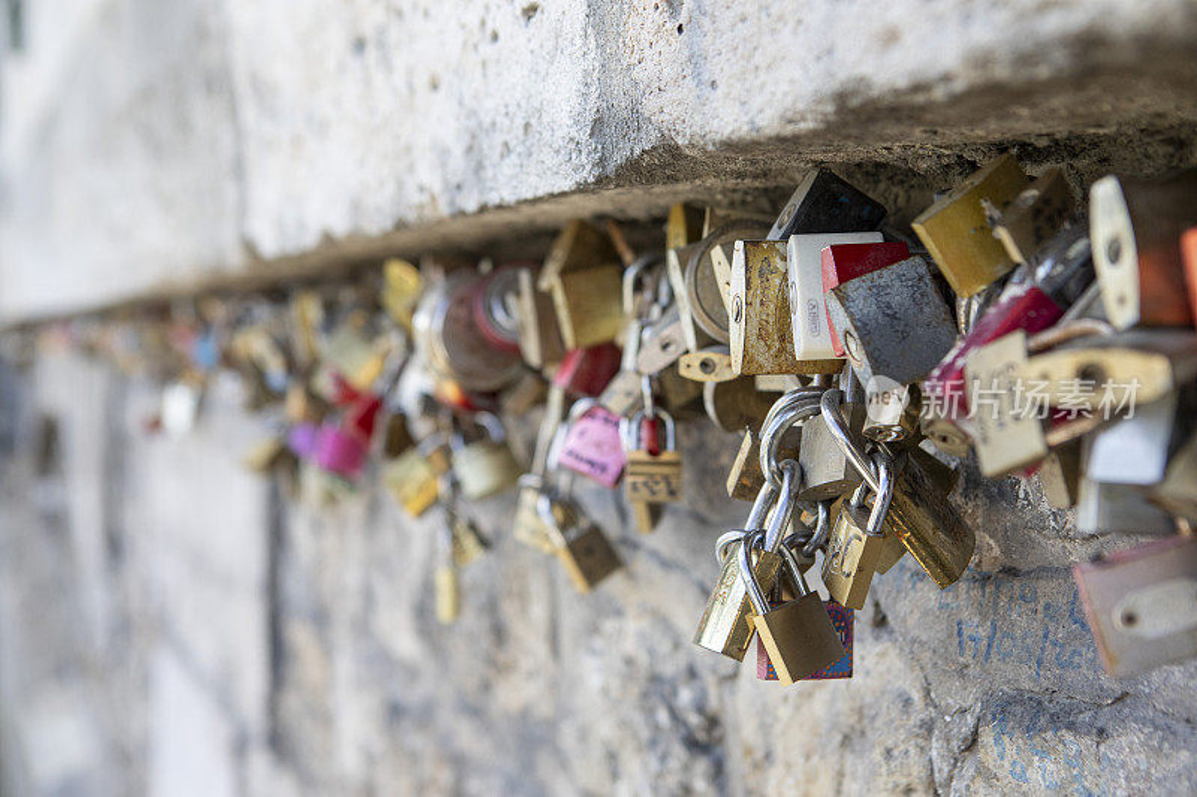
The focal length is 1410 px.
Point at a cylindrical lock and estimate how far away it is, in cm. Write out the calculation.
Pixel: (460, 337)
Edge pixels: (433, 286), (490, 391)
Size in pixels = sqrt((490 - 433)^2 + (391 - 286)^2) = 119 px
True size: about 6.7 cm
Distance from the camera = focal length * true size / size in pixels = 1410 * 6.7 / 119 = 79.4 cm
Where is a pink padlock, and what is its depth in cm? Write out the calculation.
Pixel: (593, 444)
Edge pixels: (582, 399), (605, 486)
Size in pixels = sqrt((605 - 582)^2 + (486 - 399)^2) = 90 px
True size: about 4.2 cm
Distance from the camera = focal length * true size / size in pixels = 1410 * 4.2 / 90 = 65.8 cm
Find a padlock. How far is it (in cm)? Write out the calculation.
Pixel: (766, 565)
Edge pixels: (715, 652), (793, 462)
Size in pixels = sqrt((793 - 715)^2 + (652 - 462)^2) = 205 px
True size: about 7.4 cm
Distance from the camera = focal length * true size / size in pixels = 1410 * 7.4 / 205 = 50.9 cm
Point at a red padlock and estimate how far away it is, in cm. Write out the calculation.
Pixel: (855, 268)
Edge pixels: (828, 331), (874, 244)
Size in pixels = sqrt((874 - 828)^2 + (331 - 244)^2) = 98 px
True size: about 3.5 cm
Distance from the camera = focal length * true size / size in pixels = 1410 * 3.5 / 98 = 50.4 cm
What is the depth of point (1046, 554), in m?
0.52
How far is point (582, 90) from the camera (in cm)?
57.0
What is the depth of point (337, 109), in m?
0.80
